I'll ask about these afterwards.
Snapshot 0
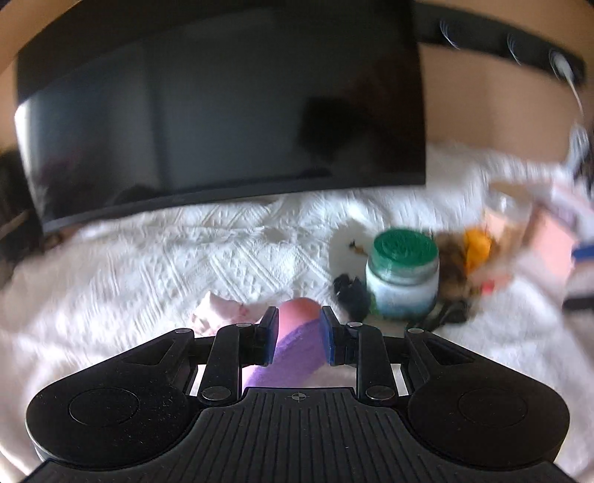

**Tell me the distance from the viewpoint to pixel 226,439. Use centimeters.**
approximately 4.6 centimetres

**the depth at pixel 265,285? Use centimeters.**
approximately 29.1 centimetres

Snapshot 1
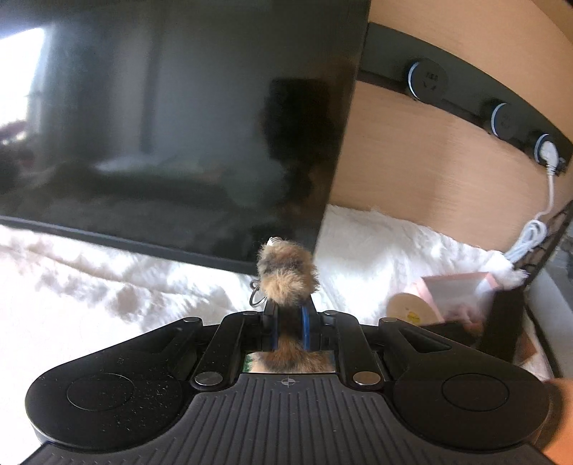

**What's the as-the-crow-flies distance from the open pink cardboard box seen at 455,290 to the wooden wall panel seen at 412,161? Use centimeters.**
approximately 24.8 centimetres

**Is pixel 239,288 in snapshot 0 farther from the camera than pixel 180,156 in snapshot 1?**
yes

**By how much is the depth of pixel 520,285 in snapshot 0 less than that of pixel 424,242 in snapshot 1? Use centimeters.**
15.4 centimetres

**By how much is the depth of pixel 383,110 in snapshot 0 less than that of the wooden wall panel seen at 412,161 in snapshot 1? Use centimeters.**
5.9 centimetres

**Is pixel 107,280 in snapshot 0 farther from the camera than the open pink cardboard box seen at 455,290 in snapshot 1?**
no

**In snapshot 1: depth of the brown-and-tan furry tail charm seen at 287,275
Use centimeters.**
approximately 13.5 centimetres

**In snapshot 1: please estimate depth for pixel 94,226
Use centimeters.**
approximately 28.7 centimetres

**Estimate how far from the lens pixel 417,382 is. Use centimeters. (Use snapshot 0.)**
approximately 6.6 centimetres

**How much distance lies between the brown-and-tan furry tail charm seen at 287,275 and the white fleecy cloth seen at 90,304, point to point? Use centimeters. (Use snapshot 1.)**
approximately 27.1 centimetres

